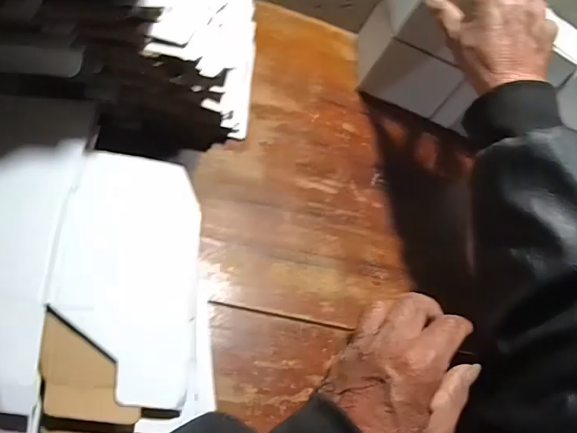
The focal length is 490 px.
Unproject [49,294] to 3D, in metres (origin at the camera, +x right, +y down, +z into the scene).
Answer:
(-0.141, 0.041, 0.260)

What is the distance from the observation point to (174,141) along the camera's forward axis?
409mm

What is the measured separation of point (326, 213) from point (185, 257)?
0.490ft

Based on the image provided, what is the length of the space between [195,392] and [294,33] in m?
0.421

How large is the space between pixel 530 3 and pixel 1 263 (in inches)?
17.39

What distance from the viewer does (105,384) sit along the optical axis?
24.7 cm

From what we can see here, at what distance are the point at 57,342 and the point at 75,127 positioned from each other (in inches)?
6.66

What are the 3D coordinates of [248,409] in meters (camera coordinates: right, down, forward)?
(-0.027, 0.127, 0.303)

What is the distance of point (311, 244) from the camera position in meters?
0.396

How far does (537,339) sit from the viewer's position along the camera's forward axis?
10.31 inches

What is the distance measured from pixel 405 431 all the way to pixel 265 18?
484 millimetres

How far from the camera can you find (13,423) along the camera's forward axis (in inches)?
8.99

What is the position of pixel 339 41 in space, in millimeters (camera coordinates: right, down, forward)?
(61, -217, 567)

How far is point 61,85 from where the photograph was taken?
356 mm

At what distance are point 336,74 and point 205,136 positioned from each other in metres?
0.193

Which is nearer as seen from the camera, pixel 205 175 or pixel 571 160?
pixel 571 160

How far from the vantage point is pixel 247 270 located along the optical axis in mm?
359

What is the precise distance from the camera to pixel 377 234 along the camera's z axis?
0.426 metres

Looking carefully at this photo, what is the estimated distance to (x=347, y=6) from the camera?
55.1cm
